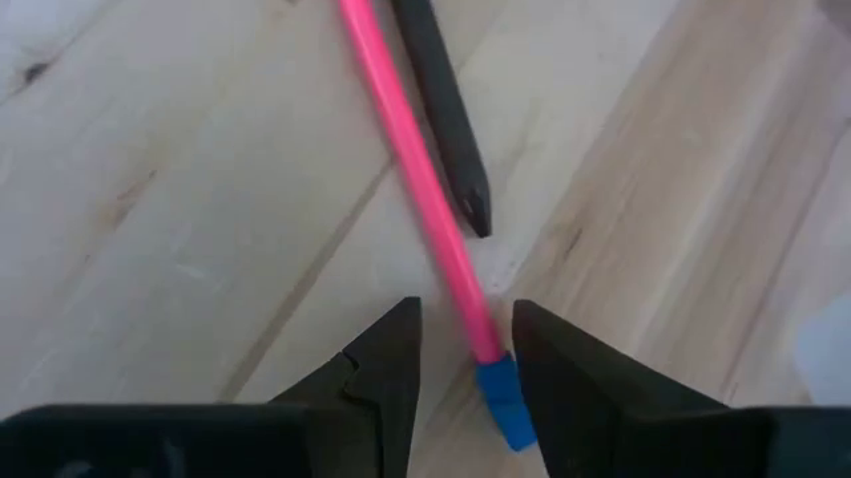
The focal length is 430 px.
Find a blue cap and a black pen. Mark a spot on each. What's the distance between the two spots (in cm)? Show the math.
Blue cap: at (503, 397), depth ≈ 10.8 cm
Black pen: at (446, 120), depth ≈ 10.7 cm
Gap across the image ≈ 7.1 cm
Depth gap = 10.8 − 10.7 = 0.1 cm
Total distance = √(gap across the image² + depth gap²) = √(7.1² + 0.1²) = 7.1 cm
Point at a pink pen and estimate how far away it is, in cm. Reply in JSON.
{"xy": [414, 173], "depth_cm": 10.7}
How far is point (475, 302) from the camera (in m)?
0.108
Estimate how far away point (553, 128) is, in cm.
12.0
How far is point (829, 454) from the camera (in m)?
0.036
